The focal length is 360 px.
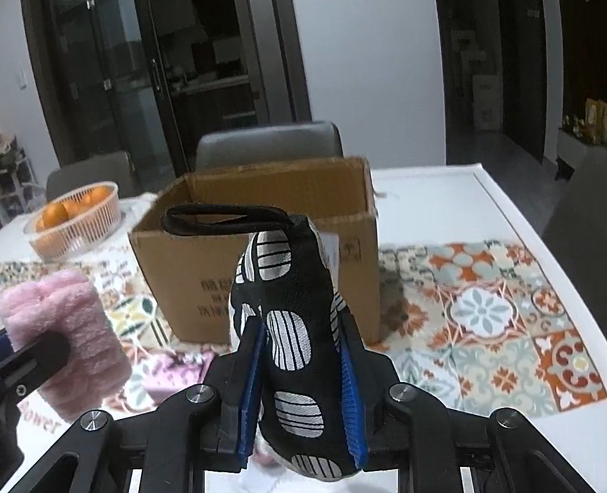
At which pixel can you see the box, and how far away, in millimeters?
(189, 278), 327 millimeters

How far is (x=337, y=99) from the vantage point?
141.5 cm

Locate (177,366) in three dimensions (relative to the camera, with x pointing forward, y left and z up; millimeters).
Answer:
(325, 124, -120)

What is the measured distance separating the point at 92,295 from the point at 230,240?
0.506ft

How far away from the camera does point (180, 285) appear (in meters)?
0.33

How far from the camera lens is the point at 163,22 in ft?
10.03

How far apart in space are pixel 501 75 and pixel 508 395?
3.60 metres

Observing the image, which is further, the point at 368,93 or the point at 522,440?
the point at 368,93

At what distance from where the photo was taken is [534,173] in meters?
2.25

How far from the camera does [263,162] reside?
2.640 feet

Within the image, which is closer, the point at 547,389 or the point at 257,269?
the point at 257,269

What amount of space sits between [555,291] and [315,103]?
130.3 cm

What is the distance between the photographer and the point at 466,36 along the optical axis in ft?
9.77

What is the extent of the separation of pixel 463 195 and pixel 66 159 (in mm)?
2163

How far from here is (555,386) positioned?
254mm

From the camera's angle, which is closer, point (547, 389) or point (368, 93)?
point (547, 389)

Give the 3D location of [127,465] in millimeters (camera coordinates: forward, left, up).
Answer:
(63, 39, -50)

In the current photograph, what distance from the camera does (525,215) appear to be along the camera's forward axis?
1797 mm
